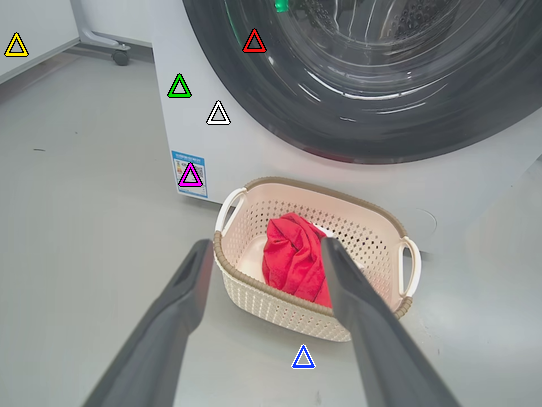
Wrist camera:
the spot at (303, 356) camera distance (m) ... 0.417
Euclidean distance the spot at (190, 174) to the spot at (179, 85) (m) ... 0.166
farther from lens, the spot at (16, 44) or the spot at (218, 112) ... spot at (16, 44)
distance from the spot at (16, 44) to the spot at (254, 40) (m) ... 0.850
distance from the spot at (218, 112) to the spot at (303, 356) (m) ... 0.396
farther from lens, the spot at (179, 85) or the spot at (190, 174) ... spot at (190, 174)
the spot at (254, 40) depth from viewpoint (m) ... 0.339
